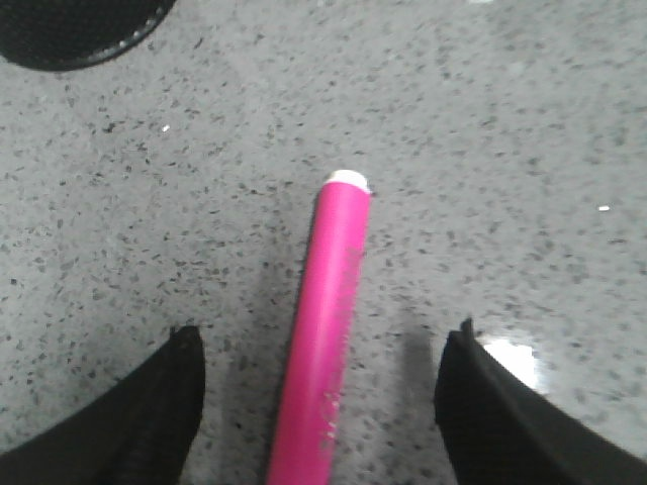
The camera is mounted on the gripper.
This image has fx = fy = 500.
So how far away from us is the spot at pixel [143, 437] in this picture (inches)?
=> 3.0 inches
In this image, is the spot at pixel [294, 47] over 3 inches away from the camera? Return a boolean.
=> true
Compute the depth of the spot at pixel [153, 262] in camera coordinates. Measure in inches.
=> 6.3 inches
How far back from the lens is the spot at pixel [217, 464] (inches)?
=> 5.4 inches
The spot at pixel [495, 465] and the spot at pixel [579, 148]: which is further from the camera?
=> the spot at pixel [579, 148]
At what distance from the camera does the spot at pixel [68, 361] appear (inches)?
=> 6.0 inches
